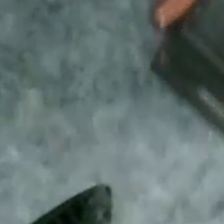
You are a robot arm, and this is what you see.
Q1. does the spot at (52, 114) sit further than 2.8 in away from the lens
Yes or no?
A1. yes

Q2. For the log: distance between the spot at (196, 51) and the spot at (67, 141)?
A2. It's about 47 mm.

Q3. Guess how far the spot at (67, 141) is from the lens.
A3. Approximately 154 mm.

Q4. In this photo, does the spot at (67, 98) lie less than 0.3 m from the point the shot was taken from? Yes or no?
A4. yes

